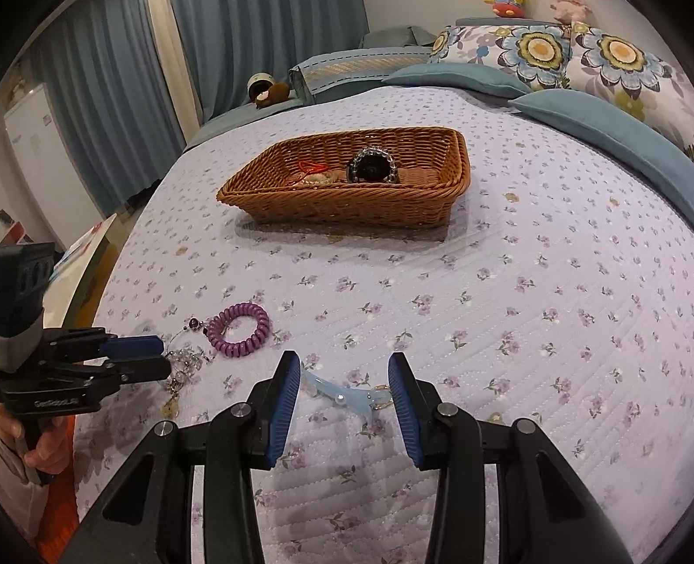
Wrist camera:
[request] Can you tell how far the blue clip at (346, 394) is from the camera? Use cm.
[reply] Around 15.9 cm
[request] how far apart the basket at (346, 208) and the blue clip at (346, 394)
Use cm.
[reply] Around 17.7 cm
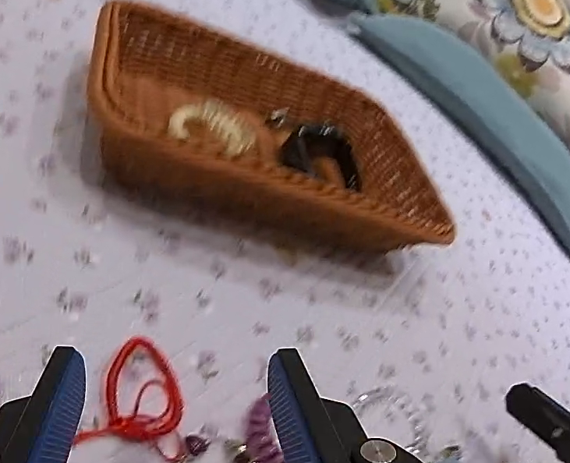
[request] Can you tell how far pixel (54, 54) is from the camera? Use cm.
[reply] Around 33.2 cm
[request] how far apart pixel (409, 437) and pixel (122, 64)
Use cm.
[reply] Around 34.3 cm
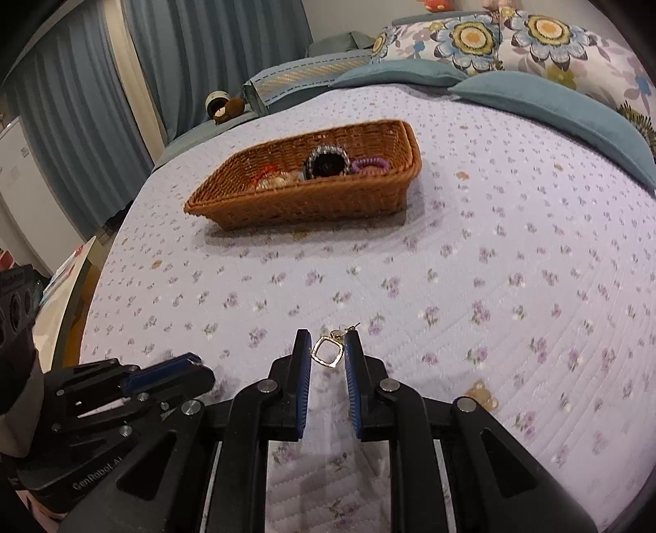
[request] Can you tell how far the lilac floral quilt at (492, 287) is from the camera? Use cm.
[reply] Around 16.4 cm
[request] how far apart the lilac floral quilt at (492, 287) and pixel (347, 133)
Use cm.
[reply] Around 29.3 cm
